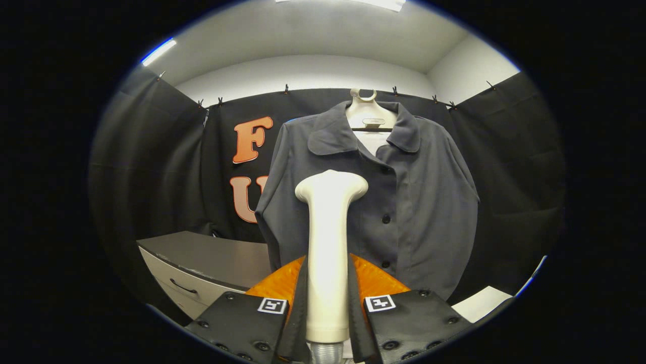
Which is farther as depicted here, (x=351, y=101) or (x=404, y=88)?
(x=404, y=88)

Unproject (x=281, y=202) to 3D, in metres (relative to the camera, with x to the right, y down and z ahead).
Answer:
(-0.073, 0.026, 0.257)

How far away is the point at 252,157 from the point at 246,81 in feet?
3.031

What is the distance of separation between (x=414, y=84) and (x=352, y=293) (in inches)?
71.63

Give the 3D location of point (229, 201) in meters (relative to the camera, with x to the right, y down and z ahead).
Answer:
(-0.617, 0.093, 0.921)

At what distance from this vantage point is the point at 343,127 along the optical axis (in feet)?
0.938

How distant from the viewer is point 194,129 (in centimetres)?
80.7

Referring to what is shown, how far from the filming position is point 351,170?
0.279m

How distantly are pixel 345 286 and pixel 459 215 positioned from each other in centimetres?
30.0

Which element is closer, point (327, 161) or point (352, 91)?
point (327, 161)

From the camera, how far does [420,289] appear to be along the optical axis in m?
0.060

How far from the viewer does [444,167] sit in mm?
282

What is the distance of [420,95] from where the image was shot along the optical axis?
1.088 m

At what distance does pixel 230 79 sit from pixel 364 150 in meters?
1.685

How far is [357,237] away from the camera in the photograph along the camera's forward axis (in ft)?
0.852

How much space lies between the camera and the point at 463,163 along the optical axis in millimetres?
265

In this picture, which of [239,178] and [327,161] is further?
[239,178]
